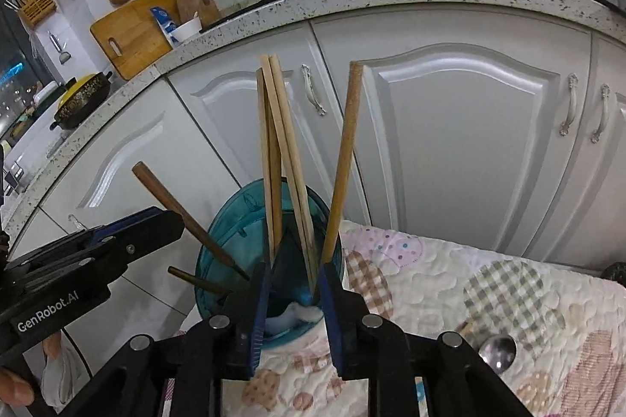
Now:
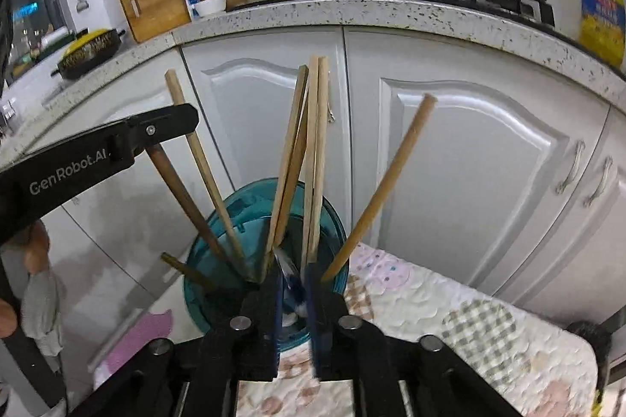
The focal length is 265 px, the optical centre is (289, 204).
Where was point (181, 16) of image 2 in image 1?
[162, 46]
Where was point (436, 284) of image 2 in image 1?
[452, 253]
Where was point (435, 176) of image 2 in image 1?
[436, 145]
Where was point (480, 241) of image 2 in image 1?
[497, 201]
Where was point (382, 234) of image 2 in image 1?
[401, 215]
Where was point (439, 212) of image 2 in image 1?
[449, 180]
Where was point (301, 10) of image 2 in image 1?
[265, 14]
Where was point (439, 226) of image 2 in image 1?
[454, 195]
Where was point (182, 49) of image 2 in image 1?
[168, 78]
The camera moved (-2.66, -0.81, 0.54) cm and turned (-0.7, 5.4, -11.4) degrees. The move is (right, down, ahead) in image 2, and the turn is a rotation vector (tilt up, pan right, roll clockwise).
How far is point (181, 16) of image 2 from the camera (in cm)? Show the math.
Same point in image 1: (162, 46)
Lens distortion: too large to triangulate
Depth by eye ≈ 72.0 cm
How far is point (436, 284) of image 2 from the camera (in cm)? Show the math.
Same point in image 1: (452, 253)
Lens distortion: too large to triangulate
Depth by eye ≈ 25.4 cm
